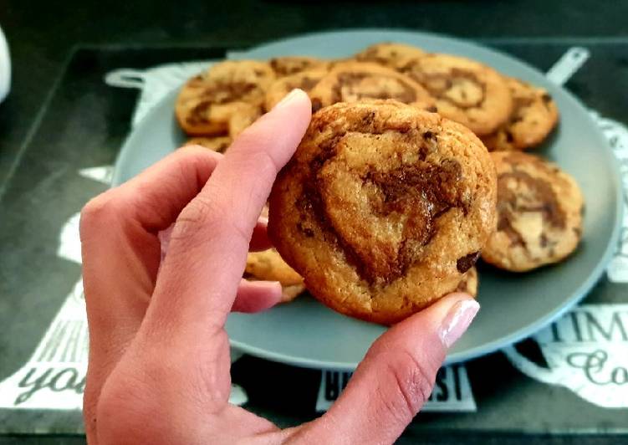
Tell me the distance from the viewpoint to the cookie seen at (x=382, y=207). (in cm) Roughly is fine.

It's 31 centimetres away.

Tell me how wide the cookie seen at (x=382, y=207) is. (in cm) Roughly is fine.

Probably around 7 centimetres.

